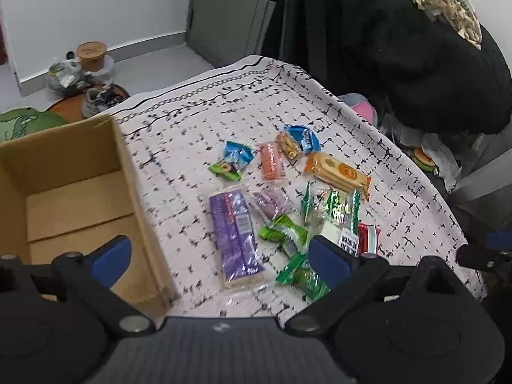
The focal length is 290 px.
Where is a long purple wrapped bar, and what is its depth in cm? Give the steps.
Position in the image: (235, 238)
Edge pixels: (215, 243), (254, 234)
Span in the image = √((254 - 215)² + (243 - 234)²) = 40 px
Actual span ≈ 4.4 cm
Distance = focal length × actual span / span in the image = 290 × 4.4 / 40 = 31.9 cm
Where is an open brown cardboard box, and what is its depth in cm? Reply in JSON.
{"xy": [67, 197], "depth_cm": 33.2}
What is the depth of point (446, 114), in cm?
40.4
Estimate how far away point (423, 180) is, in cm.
37.2
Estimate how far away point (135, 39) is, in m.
1.333
